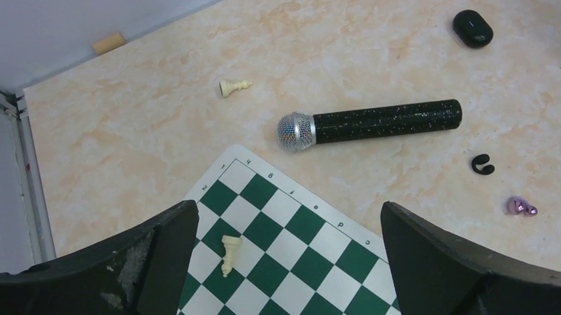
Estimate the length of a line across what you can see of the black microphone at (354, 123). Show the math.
True size ≈ 23.2 cm
Opposite edges: (277, 134), (461, 108)
Size in the image = √((461 - 277)² + (134 - 108)²) = 186 px
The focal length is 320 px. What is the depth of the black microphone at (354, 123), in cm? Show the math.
Distance = focal length · true size / size in the image = 320 · 23.2 / 186 = 39.9 cm
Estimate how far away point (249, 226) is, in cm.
39.9
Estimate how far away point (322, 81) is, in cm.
47.6
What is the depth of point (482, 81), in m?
0.450
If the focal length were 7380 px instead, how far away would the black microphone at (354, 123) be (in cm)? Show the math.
Distance = focal length · true size / size in the image = 7380 · 23.2 / 186 = 920.5 cm
